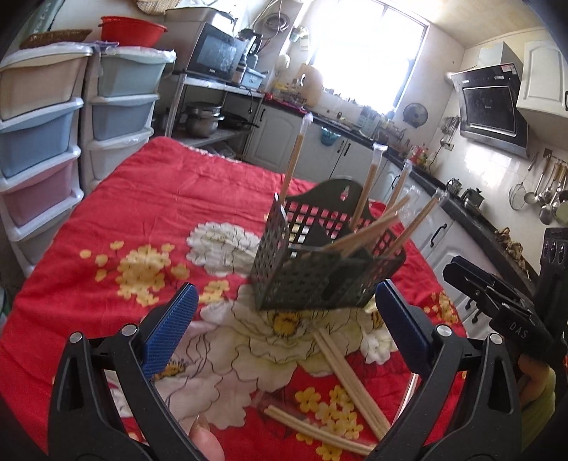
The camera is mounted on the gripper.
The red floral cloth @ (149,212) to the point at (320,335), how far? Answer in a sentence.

My estimate is 11.8 inches.

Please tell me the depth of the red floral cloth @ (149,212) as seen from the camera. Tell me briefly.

Looks like 11.6 inches.

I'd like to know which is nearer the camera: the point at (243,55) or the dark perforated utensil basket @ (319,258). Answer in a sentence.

The closer one is the dark perforated utensil basket @ (319,258).

